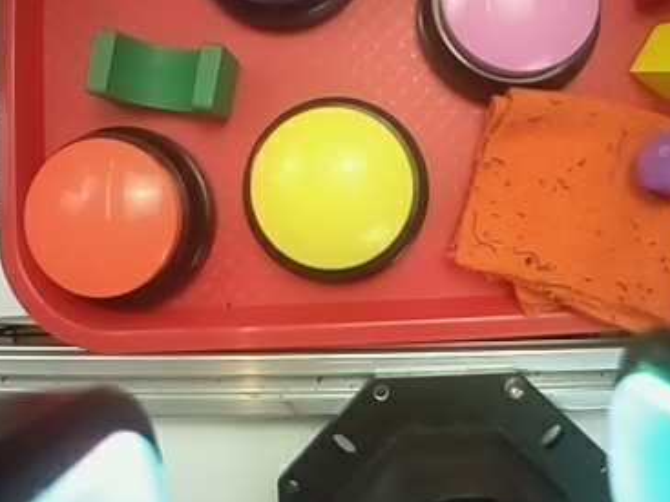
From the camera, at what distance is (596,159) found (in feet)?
0.880

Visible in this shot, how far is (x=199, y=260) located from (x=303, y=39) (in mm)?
119

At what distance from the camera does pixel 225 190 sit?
298mm

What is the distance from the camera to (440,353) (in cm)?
28.4

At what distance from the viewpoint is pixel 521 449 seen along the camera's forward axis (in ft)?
0.867

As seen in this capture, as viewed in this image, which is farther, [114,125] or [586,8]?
[114,125]

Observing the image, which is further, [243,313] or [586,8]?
[243,313]

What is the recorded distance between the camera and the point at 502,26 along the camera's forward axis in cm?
25.1

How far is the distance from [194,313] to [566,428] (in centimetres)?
18.2

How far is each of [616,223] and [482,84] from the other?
0.289 ft

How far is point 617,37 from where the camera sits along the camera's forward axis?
0.912 ft

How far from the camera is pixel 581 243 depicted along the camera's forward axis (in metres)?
0.263

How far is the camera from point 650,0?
0.265 m

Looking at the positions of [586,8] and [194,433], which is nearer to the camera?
[586,8]

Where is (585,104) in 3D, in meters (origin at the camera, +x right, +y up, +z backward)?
(0.116, 0.067, -0.266)

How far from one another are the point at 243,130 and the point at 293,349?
0.108 m

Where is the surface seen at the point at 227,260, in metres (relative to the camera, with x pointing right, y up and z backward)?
(-0.052, -0.004, -0.298)

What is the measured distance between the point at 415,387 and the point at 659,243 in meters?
0.130

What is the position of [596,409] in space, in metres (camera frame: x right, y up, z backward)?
(0.123, -0.076, -0.279)

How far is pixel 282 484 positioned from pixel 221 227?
122 millimetres

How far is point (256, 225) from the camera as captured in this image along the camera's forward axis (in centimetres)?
27.6
